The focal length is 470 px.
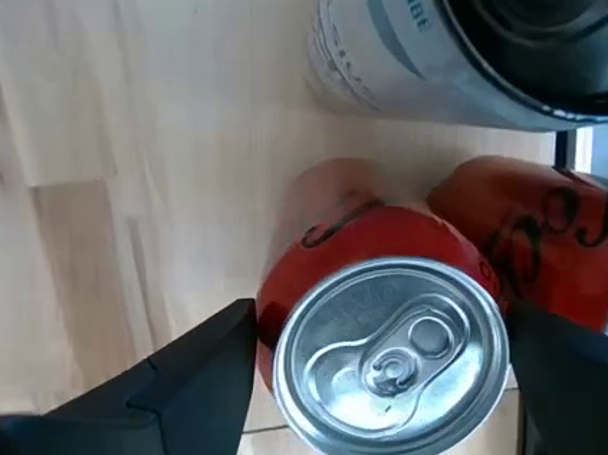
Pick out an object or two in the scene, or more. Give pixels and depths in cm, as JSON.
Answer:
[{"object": "silver can", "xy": [526, 39], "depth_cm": 5.8}]

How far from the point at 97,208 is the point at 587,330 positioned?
0.240 metres

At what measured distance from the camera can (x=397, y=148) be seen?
0.718 ft

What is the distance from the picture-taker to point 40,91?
242 millimetres

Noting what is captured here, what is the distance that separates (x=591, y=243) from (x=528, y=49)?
2.88 inches

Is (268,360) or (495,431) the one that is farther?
(495,431)

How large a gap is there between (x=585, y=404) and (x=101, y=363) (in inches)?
10.53

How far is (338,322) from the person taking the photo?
97mm

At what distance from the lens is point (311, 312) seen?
96 millimetres

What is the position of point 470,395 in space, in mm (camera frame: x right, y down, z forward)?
(37, 38, 100)

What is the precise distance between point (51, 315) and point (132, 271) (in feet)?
0.165

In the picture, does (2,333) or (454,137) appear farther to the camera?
(2,333)

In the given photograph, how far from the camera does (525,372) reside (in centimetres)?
8.9

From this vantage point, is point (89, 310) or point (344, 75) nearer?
point (344, 75)

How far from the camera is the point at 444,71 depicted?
0.067 metres

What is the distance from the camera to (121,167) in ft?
0.831

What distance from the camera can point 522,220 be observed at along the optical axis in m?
0.139

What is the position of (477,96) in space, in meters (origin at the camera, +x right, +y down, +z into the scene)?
(0.026, -0.019, 0.067)
